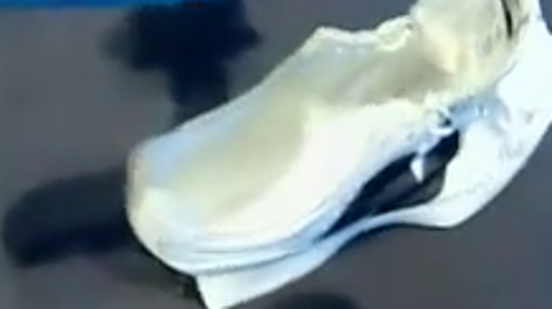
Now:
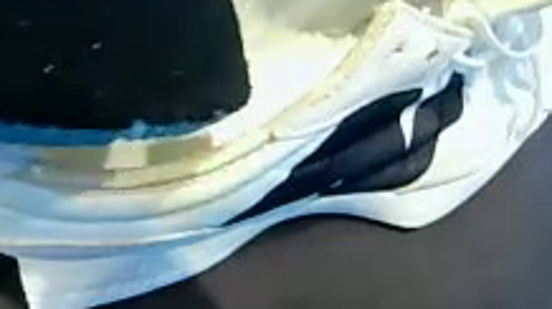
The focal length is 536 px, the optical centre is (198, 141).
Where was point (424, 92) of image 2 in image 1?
[420, 151]
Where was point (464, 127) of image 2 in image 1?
[465, 159]
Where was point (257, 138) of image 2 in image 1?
[315, 200]
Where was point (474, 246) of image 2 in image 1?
[499, 233]
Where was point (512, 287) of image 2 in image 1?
[531, 260]
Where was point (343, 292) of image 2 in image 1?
[403, 275]
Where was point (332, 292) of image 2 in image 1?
[396, 275]
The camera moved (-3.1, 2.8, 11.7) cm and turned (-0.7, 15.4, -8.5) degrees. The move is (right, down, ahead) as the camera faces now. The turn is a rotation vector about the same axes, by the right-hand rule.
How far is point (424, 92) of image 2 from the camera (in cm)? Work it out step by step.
In image 1: (420, 151)
Lens distortion: too large to triangulate
Estimated depth ≈ 15.4 cm
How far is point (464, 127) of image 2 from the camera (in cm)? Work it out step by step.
In image 1: (465, 159)
Lens distortion: too large to triangulate
Estimated depth ≈ 18.3 cm
